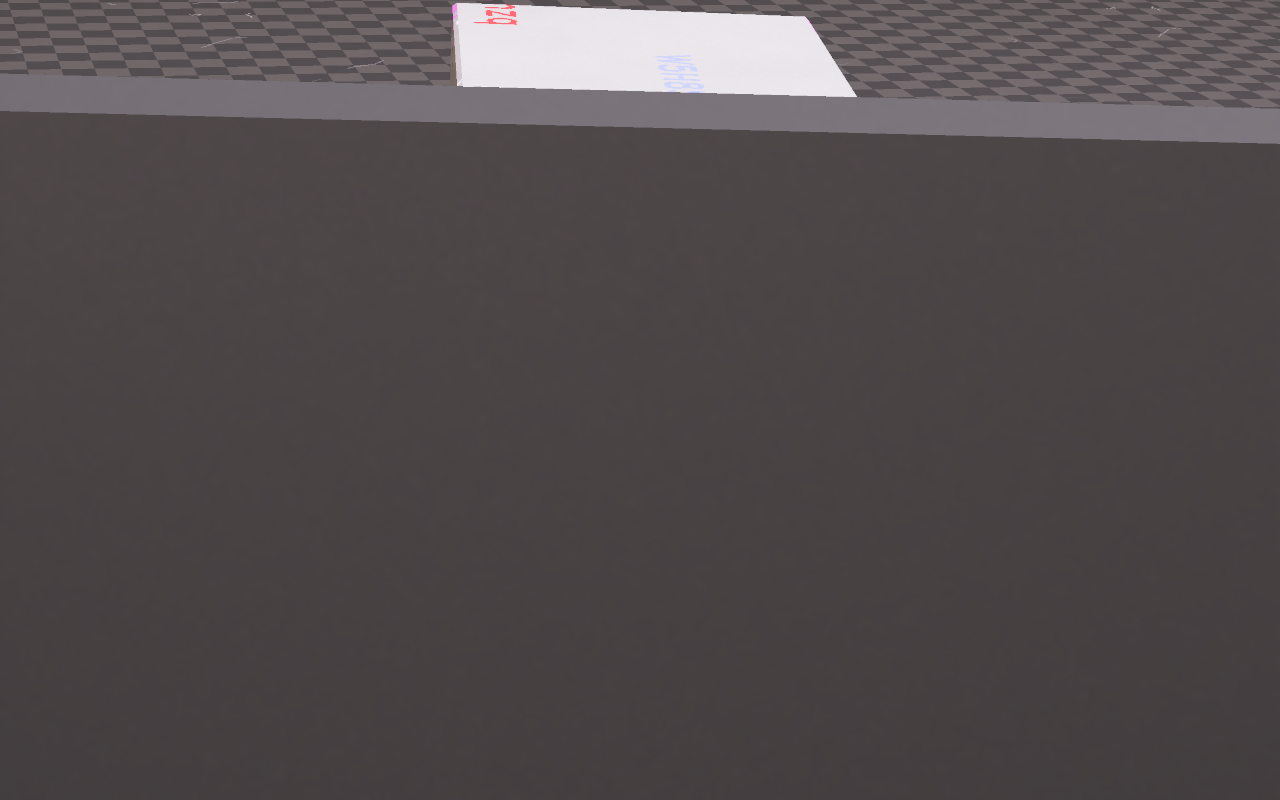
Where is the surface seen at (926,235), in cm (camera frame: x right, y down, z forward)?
(2.2, -1.3, 19.7)

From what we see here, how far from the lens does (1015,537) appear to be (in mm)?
208

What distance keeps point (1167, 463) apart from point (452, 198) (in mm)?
63

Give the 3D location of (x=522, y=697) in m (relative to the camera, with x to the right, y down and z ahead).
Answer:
(-0.010, 0.024, 0.208)

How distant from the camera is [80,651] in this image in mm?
202

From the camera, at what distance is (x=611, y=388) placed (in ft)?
0.65

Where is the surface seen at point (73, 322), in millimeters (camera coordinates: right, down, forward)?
(-43, -6, 192)

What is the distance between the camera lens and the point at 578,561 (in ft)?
0.67

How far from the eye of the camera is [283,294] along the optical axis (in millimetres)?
193

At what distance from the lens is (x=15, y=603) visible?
200 millimetres

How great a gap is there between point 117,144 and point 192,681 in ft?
0.15

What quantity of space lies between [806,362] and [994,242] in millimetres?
17

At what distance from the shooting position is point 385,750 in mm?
208

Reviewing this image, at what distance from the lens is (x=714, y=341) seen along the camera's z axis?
19.9 cm

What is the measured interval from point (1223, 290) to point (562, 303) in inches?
2.09

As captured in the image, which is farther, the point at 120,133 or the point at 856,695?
the point at 856,695

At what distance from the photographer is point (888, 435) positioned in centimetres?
20.3

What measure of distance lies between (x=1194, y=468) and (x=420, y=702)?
66 mm

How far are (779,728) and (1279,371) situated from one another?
1.99 inches
